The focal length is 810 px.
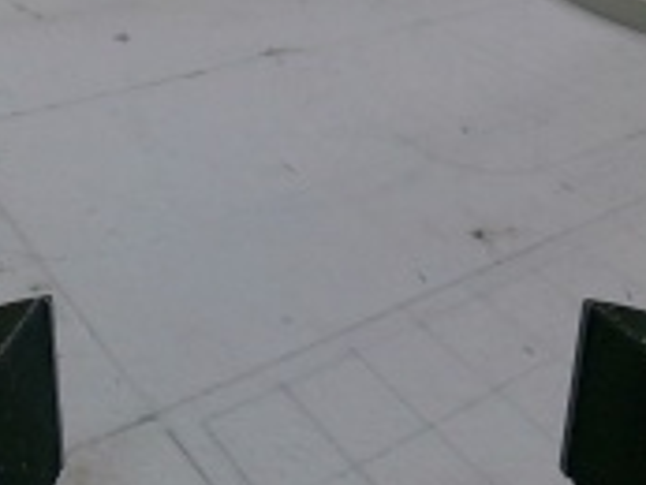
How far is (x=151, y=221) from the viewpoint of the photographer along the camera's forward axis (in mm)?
209

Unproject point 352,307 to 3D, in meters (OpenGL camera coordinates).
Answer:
(0.007, -0.016, -0.193)

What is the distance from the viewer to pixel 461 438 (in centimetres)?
16.4

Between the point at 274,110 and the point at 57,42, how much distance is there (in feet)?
0.284

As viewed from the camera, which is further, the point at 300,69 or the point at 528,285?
the point at 300,69

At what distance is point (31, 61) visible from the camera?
27.5 centimetres

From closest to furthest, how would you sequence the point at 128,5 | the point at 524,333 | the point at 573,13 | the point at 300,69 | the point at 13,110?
1. the point at 524,333
2. the point at 13,110
3. the point at 300,69
4. the point at 128,5
5. the point at 573,13

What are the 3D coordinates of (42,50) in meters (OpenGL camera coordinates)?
(-0.099, 0.068, -0.283)

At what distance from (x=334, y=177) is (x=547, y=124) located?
0.277 ft

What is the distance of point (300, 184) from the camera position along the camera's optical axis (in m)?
0.233

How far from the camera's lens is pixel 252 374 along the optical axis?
0.170 metres

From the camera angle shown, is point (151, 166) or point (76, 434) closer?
point (76, 434)

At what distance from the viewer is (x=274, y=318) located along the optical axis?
18.6 centimetres

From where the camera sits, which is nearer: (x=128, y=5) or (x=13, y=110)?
(x=13, y=110)

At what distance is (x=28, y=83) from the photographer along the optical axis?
0.262 m

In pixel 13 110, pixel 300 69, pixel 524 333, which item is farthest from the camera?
pixel 300 69

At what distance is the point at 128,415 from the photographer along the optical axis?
15.6 cm

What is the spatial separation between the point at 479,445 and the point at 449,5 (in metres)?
0.243

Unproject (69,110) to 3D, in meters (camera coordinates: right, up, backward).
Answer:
(-0.079, 0.041, -0.250)

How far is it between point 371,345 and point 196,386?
0.041 meters

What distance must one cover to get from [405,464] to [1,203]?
12.4cm

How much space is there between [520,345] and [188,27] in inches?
7.36

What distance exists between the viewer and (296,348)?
0.178 m
